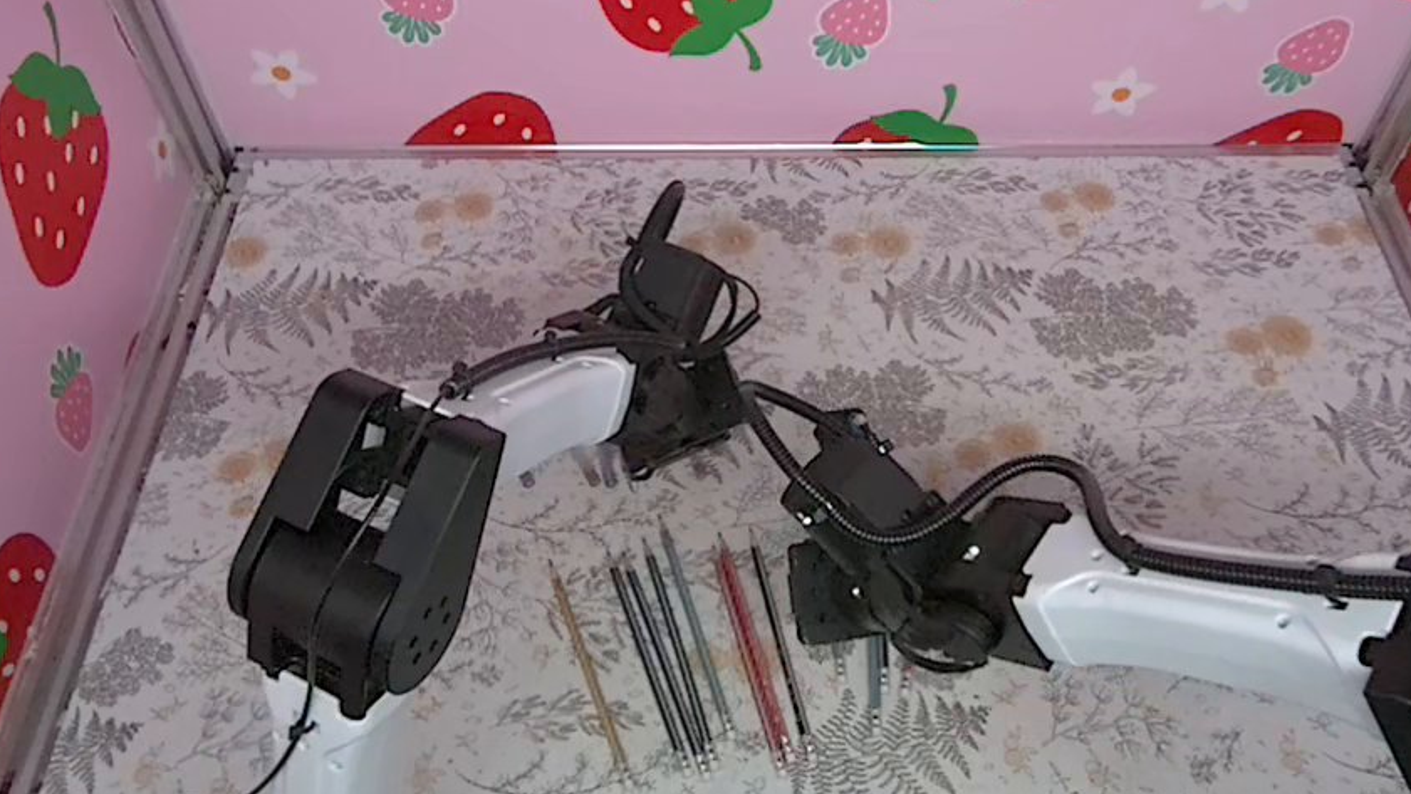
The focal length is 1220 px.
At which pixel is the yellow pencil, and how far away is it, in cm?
(566, 601), 94.1 cm
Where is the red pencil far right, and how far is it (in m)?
(769, 704), 0.887 m
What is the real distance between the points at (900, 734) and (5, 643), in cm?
68.4
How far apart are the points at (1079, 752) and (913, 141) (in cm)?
64.4
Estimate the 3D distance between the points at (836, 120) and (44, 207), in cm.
71.5
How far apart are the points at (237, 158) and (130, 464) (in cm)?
35.4
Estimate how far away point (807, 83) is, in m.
1.208
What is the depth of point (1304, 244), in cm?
117.3
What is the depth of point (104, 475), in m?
1.063
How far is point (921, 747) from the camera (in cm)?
86.7
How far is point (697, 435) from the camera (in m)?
0.923
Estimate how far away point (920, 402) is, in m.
1.054
